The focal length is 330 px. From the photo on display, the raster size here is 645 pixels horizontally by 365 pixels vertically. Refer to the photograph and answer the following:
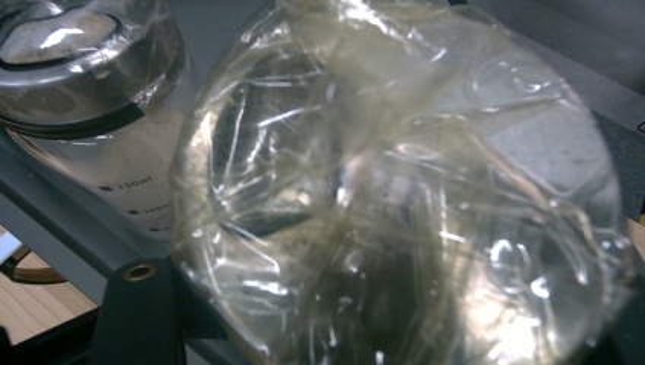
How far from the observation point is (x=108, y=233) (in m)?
0.172

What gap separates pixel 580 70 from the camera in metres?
1.319

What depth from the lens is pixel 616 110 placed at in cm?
123.8

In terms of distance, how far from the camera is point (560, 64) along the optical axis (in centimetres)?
132.5

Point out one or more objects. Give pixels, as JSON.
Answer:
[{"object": "clear jar", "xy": [396, 198]}]

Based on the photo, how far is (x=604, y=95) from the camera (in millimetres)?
1268

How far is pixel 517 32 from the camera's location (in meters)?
1.393

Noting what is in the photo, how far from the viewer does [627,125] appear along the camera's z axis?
120.9 centimetres
